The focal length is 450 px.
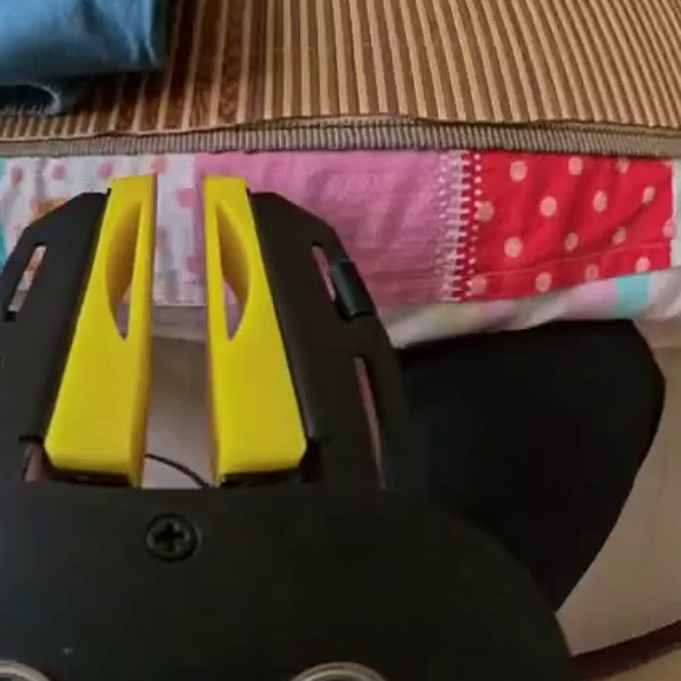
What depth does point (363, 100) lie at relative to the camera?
0.570ft

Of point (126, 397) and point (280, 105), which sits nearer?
point (126, 397)

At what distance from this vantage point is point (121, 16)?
0.139 m

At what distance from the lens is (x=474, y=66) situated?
176 mm

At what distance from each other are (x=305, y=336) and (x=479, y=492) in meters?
0.161

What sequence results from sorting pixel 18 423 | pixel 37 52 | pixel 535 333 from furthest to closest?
1. pixel 535 333
2. pixel 37 52
3. pixel 18 423

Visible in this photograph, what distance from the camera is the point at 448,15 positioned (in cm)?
17.7

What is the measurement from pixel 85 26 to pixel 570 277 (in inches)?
9.44

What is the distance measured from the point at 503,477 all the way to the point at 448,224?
115 millimetres

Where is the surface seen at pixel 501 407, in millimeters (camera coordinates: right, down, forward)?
(74, 33, 212)

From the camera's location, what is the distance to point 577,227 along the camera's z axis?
0.187 meters

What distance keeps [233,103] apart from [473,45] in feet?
0.374

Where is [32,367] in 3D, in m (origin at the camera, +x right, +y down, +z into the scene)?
(-0.048, 0.007, 0.063)

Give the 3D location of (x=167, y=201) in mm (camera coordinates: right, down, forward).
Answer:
(-73, -58, 177)

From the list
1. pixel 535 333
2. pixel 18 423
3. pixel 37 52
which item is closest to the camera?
pixel 18 423

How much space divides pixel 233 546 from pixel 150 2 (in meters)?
0.195

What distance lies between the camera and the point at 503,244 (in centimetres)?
18.9

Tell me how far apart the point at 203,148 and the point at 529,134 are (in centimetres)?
14.0

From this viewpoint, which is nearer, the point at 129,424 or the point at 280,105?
the point at 129,424

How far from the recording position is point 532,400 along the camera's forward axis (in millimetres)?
214

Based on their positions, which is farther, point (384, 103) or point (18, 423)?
point (384, 103)

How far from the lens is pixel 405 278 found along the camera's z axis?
0.640 ft

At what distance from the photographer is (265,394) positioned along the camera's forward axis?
0.244 feet
